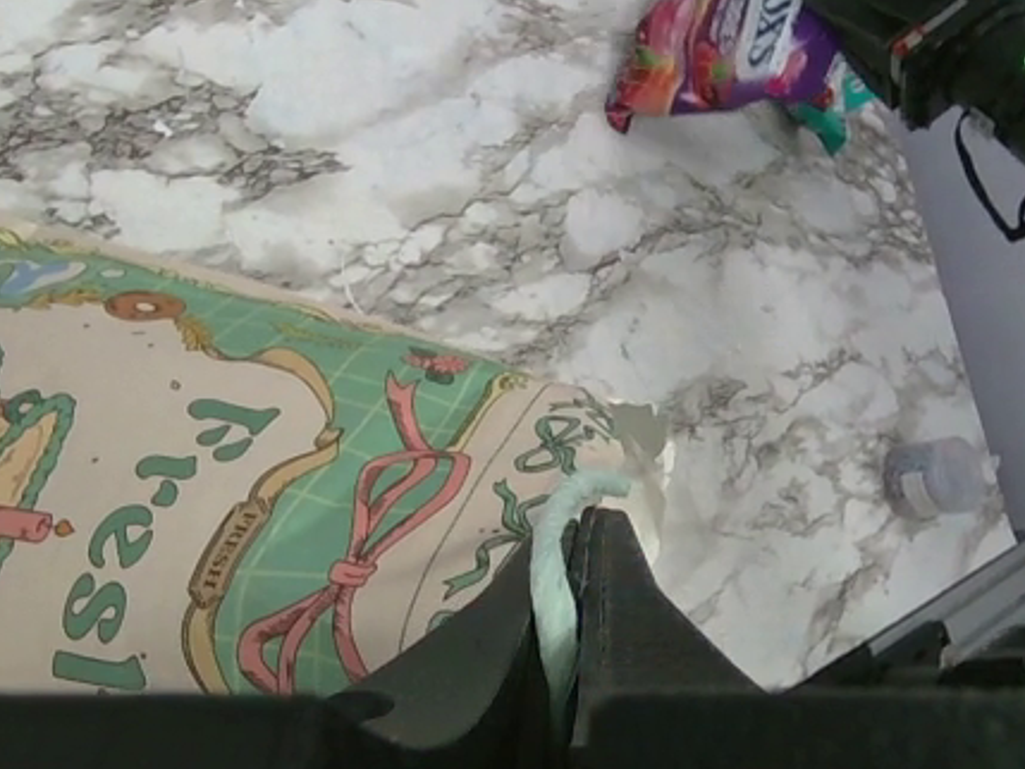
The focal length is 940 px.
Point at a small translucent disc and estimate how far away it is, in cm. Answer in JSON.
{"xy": [933, 474], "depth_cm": 71.3}
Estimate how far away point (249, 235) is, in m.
0.46
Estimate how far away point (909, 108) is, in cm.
54.4
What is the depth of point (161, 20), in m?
0.45
